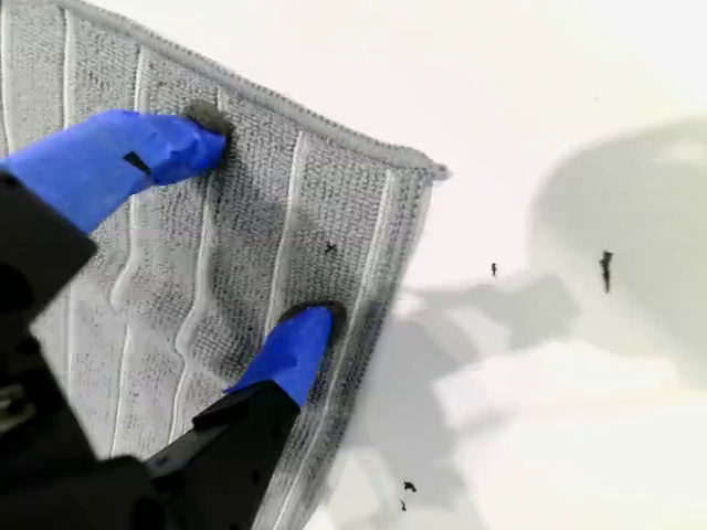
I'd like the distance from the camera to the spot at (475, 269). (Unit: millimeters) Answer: Approximately 118 mm.
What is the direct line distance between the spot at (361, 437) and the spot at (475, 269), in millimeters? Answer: Approximately 67 mm.
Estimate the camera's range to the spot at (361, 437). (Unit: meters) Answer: Close to 0.152 m.
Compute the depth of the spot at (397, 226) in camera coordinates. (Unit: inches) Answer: Maybe 4.6 in.
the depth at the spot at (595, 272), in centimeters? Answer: 10.8 cm, roughly.
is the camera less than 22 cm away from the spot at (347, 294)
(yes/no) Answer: Yes.
